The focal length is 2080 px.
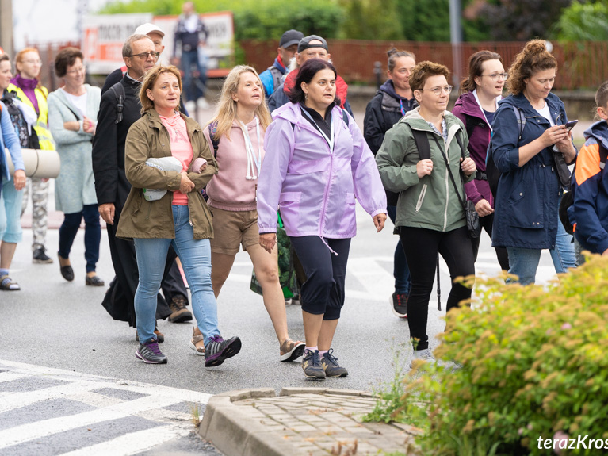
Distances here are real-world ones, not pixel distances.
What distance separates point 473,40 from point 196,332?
61952mm

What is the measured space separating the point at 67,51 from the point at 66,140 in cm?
131

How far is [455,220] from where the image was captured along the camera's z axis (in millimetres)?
12917

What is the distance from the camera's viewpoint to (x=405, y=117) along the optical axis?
13.3 meters

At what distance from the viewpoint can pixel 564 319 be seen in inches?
287

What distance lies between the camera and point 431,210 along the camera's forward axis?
42.3ft

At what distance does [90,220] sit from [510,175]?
8124 millimetres

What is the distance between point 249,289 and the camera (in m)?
20.1

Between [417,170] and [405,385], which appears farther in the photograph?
[417,170]

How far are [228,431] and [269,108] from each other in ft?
22.5

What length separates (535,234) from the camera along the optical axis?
42.0 ft

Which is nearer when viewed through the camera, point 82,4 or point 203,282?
point 203,282

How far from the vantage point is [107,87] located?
15469mm

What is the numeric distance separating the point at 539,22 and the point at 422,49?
12984 millimetres

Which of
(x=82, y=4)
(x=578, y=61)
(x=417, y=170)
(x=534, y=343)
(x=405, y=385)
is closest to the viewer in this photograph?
(x=534, y=343)

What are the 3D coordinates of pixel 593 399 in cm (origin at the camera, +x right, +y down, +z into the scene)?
(98, 58, 703)

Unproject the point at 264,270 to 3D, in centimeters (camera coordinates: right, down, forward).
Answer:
(-26, 29, 1390)

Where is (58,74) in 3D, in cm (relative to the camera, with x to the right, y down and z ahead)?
(-234, -146, 1979)

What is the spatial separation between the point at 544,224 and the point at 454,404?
199 inches

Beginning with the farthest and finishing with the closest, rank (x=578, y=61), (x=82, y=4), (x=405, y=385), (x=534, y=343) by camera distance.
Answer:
(x=82, y=4), (x=578, y=61), (x=405, y=385), (x=534, y=343)

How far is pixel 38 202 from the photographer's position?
22625 mm

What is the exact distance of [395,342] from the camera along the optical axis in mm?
15075
